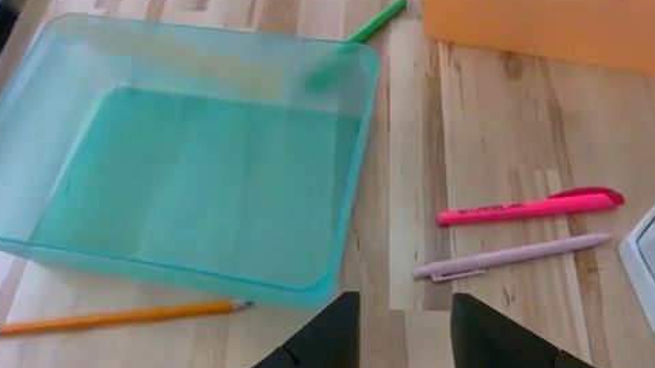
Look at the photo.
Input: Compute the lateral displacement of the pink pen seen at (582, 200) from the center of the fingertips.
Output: right: 0.14 m
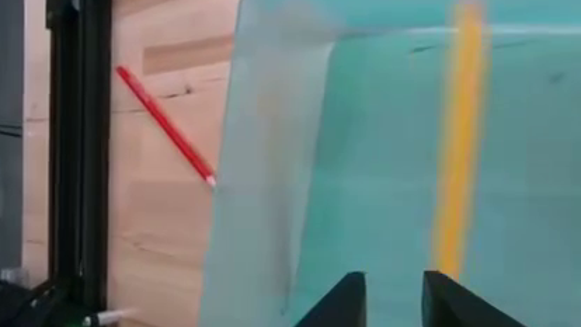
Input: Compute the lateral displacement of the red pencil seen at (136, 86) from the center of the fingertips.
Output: left: 0.20 m
